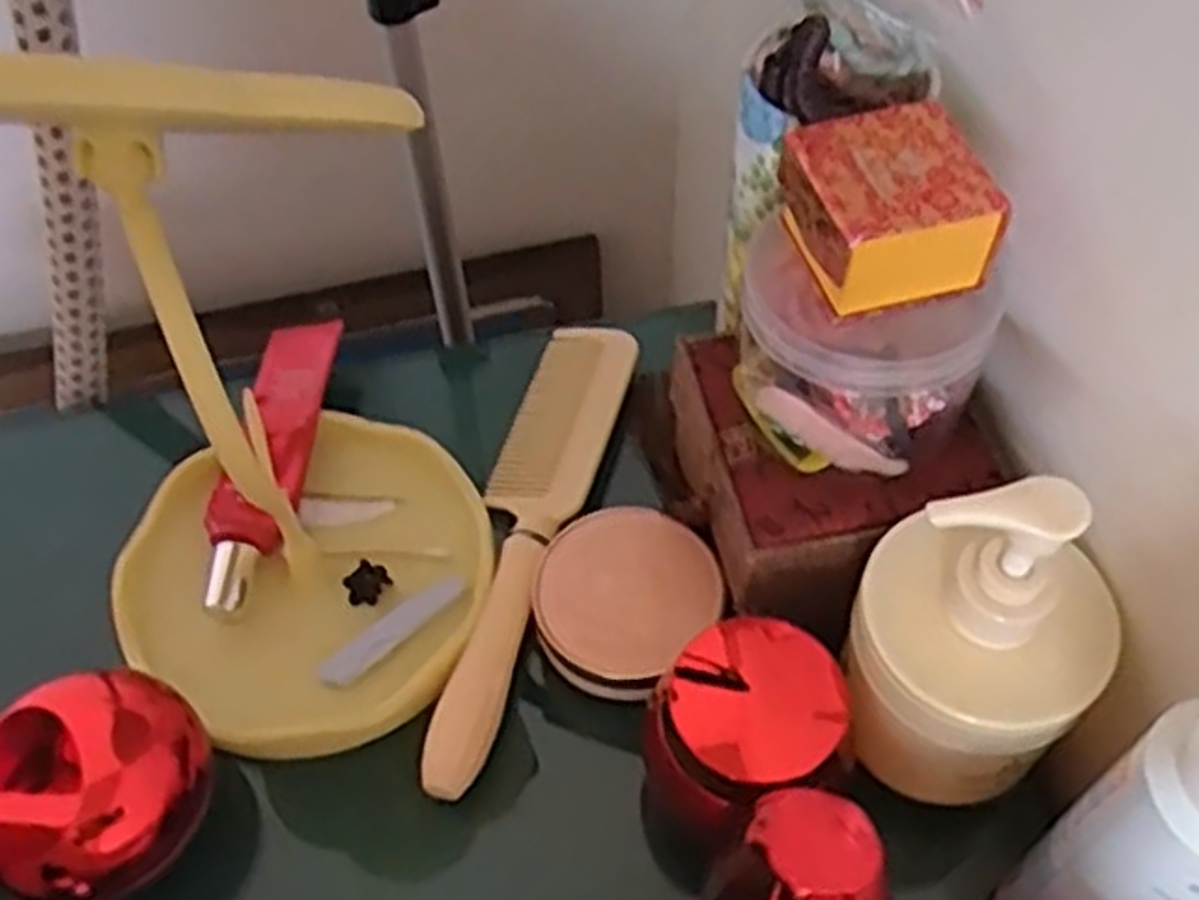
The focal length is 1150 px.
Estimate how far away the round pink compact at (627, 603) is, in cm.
44.3
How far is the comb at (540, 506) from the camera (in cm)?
47.4
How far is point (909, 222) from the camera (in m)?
0.346
